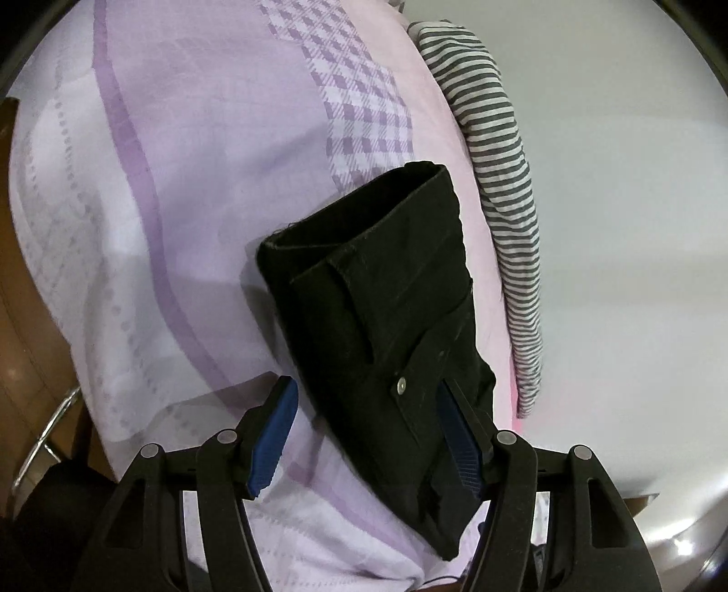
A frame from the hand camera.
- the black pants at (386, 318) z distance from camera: 0.134 meters
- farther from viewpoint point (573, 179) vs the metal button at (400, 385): Point (573, 179)
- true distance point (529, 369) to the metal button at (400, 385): 0.630 meters
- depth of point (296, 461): 0.122 meters
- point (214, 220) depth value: 0.096 meters
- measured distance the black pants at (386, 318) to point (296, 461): 0.085 meters
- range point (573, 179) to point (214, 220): 0.667 meters
